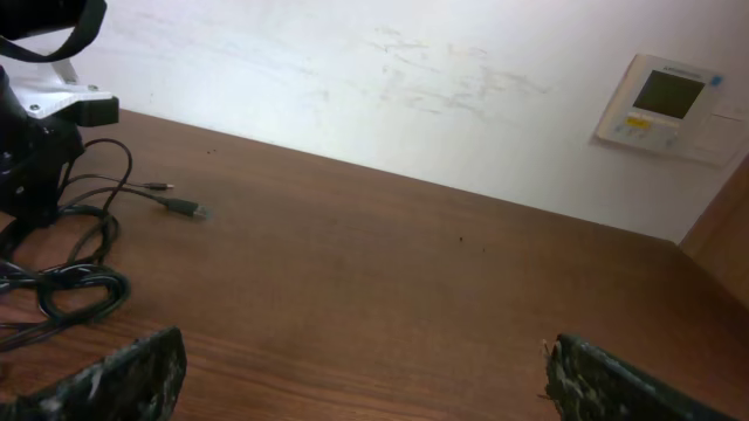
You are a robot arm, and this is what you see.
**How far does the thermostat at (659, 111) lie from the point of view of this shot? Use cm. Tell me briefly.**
Measured from the camera, the thermostat at (659, 111) is 54.9 cm away.

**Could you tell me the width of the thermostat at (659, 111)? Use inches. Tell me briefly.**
Measured across, the thermostat at (659, 111) comes to 5.9 in.

